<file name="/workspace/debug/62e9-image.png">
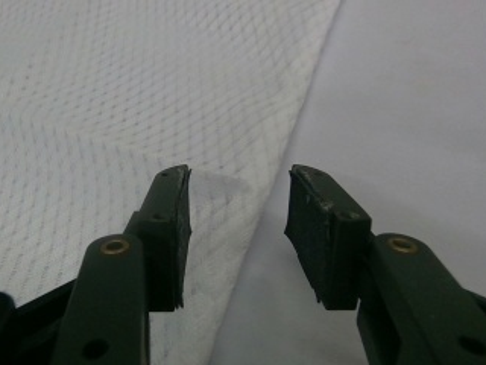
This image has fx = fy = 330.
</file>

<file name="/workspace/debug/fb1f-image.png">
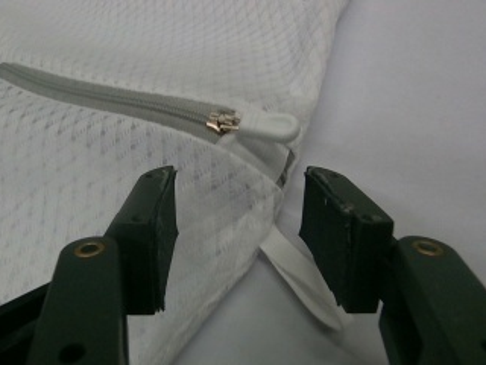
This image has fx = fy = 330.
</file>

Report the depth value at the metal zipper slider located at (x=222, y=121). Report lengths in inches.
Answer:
Roughly 5.2 inches.
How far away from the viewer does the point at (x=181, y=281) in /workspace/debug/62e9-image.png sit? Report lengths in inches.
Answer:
Roughly 3.1 inches.
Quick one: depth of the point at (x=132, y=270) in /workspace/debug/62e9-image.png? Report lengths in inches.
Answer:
Roughly 2.4 inches.
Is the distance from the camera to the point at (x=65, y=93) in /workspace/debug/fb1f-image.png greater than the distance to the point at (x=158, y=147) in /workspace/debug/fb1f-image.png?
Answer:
Yes.
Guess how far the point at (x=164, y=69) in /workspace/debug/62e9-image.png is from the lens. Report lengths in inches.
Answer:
Roughly 6.8 inches.
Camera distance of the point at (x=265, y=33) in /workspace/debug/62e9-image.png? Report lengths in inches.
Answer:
Roughly 6.8 inches.
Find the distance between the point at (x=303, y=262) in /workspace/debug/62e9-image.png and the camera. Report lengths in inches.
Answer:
Roughly 3.9 inches.
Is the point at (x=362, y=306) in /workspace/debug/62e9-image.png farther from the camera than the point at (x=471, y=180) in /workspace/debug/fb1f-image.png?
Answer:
No.
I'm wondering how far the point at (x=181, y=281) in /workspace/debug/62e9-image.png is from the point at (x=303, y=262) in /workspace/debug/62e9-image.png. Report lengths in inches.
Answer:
Roughly 1.5 inches.
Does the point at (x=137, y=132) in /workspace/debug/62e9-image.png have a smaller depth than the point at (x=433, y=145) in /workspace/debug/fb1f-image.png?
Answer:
No.
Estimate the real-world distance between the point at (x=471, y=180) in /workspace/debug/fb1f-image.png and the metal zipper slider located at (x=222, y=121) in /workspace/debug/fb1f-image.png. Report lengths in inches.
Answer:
Roughly 3.6 inches.
